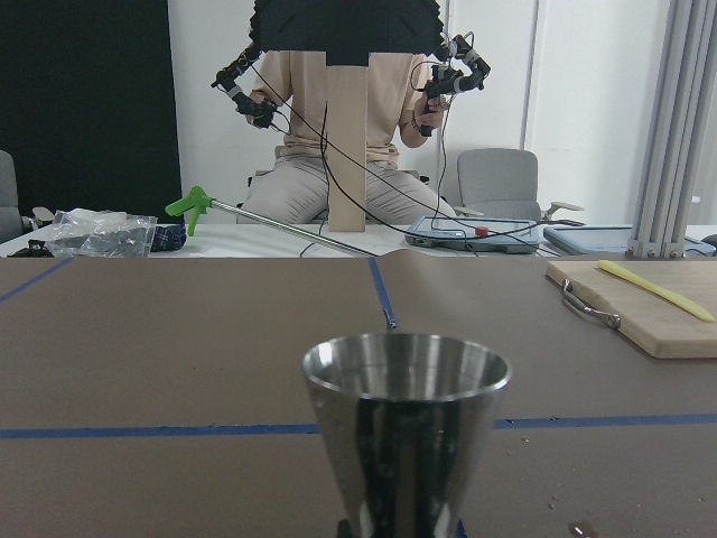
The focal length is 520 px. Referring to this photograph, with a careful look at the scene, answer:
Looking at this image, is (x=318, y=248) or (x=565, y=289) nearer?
(x=565, y=289)

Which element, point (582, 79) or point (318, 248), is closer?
point (318, 248)

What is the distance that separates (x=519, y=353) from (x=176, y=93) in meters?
2.343

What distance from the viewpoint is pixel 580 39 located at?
8.266 ft

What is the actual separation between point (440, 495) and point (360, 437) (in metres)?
0.036

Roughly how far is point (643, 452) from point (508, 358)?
133mm

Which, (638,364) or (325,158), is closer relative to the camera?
(638,364)

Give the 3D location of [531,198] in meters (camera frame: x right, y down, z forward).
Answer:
(0.858, -0.364, 2.594)

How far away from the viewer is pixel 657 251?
0.709m

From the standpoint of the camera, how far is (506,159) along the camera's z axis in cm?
251.8

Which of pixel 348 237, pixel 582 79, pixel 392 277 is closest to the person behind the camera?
pixel 392 277

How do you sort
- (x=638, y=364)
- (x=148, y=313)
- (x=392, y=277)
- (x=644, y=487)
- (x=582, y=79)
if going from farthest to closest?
1. (x=582, y=79)
2. (x=392, y=277)
3. (x=148, y=313)
4. (x=638, y=364)
5. (x=644, y=487)

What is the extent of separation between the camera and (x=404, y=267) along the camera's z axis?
67.2cm

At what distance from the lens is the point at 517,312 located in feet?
1.745

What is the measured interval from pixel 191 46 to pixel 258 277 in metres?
2.087

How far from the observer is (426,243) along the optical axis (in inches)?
46.75

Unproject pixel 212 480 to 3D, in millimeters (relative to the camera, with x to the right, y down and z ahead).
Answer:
(-81, 115, 288)

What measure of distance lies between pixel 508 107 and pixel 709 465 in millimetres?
2517

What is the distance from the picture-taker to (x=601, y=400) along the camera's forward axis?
1.219 ft

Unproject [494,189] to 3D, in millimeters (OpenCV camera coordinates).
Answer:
(657, -398, 2527)

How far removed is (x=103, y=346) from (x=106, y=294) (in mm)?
141

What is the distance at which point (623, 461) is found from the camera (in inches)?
12.11

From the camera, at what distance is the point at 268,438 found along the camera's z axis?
1.068 feet
